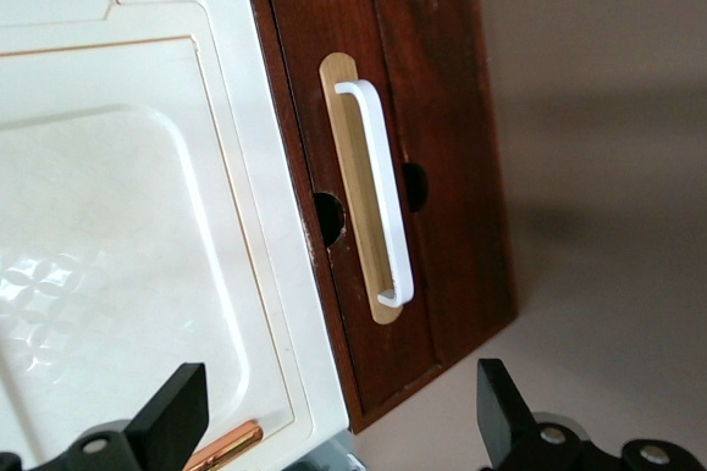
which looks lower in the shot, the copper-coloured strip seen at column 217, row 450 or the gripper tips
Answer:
In the shot, the copper-coloured strip seen at column 217, row 450 appears lower than the gripper tips.
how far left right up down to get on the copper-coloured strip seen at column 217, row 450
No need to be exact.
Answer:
Getting the TCP in line with the copper-coloured strip seen at column 217, row 450 takes 0.09 m left and 0.13 m down.
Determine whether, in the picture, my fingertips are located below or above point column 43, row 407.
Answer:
The fingertips appear above point column 43, row 407 in the picture.
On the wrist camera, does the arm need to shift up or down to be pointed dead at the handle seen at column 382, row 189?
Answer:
To line up on the handle seen at column 382, row 189, the camera view shows the gripper should go up.
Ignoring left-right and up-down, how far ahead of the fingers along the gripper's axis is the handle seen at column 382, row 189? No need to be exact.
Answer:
The remaining forward travel before the fingers are even with the handle seen at column 382, row 189 is 0.17 m.
